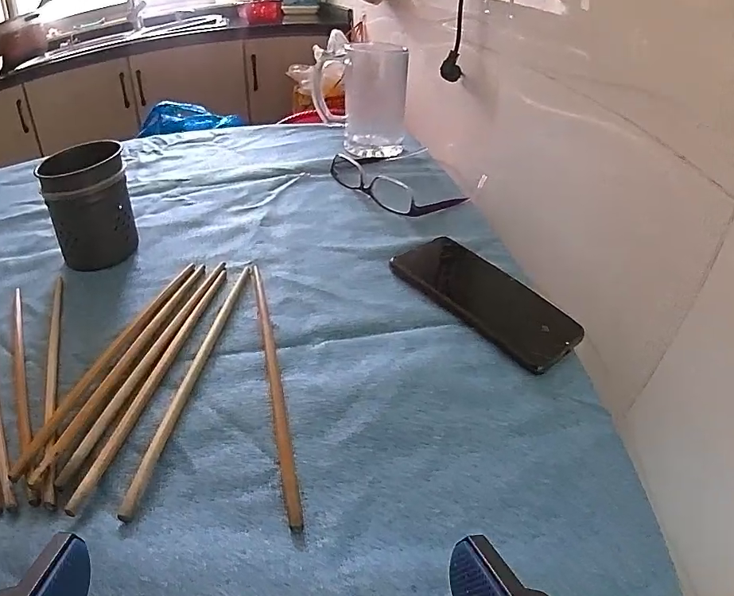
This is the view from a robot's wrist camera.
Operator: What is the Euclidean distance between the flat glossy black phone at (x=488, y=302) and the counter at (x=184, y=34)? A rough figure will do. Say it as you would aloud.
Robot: one hundred forty-one centimetres
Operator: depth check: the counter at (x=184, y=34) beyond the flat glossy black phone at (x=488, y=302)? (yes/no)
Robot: yes
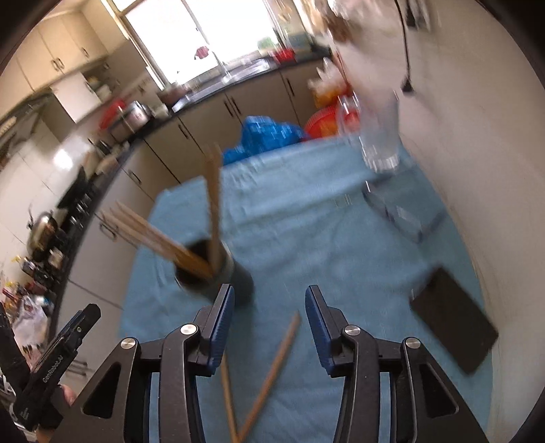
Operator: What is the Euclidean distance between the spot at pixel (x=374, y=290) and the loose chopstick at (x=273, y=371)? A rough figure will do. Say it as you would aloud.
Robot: eighteen centimetres
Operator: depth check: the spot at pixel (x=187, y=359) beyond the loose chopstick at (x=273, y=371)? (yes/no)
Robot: no
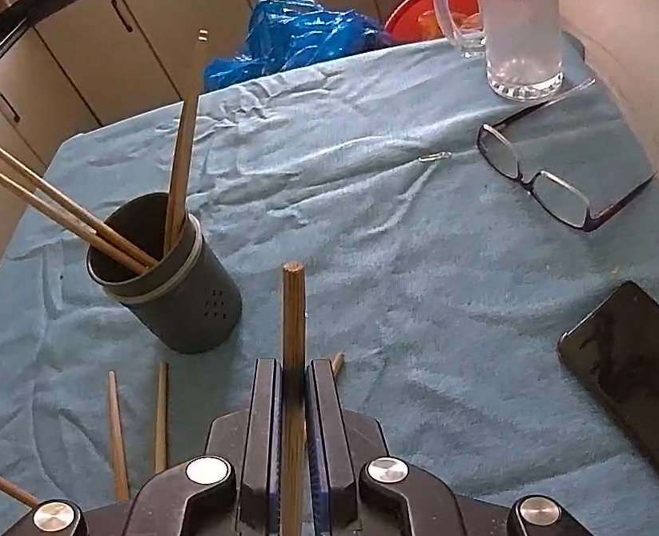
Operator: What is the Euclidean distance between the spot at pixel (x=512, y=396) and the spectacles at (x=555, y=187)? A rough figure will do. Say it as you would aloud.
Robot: seventeen centimetres
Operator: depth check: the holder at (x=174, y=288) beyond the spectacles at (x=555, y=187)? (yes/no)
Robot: no
